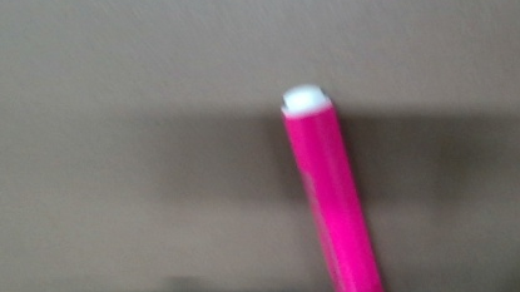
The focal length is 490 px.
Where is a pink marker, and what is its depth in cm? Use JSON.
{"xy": [343, 248], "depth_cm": 15.3}
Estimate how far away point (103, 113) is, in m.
0.149
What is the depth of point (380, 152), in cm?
15.2
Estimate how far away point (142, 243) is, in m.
0.158
